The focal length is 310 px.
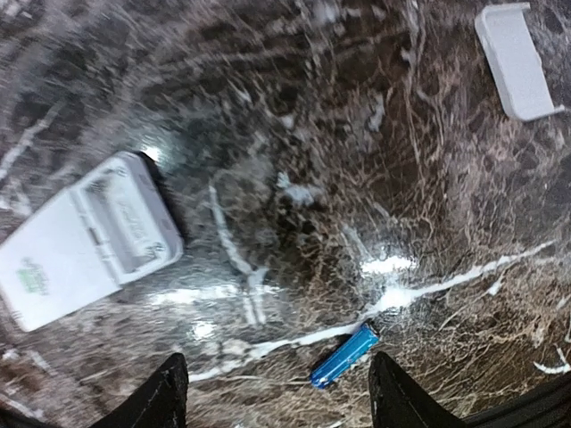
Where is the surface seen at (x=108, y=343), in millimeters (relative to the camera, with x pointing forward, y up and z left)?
(154, -78, 102)

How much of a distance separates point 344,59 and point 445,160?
0.204 feet

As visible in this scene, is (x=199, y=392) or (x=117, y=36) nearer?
(x=117, y=36)

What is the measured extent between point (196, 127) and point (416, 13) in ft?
0.37

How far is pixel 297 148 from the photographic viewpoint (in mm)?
124

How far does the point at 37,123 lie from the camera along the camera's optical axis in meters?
0.13

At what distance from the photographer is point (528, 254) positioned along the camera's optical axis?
12.4 centimetres

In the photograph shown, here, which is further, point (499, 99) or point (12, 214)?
point (12, 214)

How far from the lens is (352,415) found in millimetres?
152

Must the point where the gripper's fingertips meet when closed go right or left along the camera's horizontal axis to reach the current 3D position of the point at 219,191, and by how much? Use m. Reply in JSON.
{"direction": "left", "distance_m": 0.025}

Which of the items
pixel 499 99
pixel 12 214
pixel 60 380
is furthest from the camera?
pixel 60 380

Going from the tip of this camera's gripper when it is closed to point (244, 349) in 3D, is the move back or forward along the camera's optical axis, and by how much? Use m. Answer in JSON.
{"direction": "forward", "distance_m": 0.052}

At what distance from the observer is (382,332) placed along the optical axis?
0.454 ft

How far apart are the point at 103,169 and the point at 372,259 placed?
126mm

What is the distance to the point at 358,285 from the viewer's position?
0.440ft

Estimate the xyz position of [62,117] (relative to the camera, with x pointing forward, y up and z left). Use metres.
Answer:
(0.129, 0.051, 0.113)

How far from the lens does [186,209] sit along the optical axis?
0.13m

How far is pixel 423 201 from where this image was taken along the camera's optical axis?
12.4 cm

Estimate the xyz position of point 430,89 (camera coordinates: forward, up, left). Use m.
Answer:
(0.114, 0.054, -0.067)

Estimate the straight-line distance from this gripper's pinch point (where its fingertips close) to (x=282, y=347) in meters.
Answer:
0.05

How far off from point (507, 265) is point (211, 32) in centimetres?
18.3

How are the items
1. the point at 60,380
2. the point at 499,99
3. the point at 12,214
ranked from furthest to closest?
1. the point at 60,380
2. the point at 12,214
3. the point at 499,99

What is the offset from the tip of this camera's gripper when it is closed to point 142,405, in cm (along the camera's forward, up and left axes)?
(-3.3, 0.5, 3.4)

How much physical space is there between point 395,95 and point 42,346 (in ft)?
0.89

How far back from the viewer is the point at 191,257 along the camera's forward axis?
138mm

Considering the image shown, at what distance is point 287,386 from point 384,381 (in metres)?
0.09
